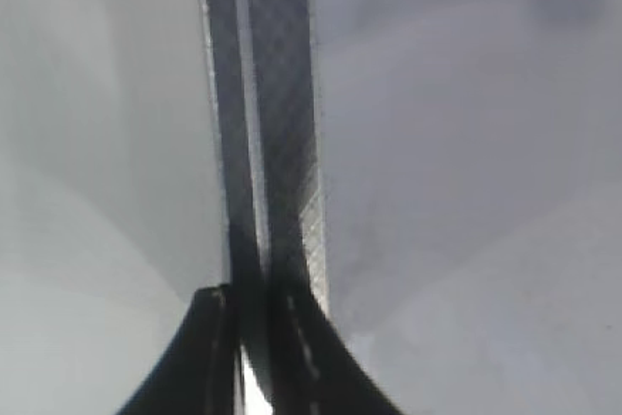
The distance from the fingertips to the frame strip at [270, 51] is 5.4cm.
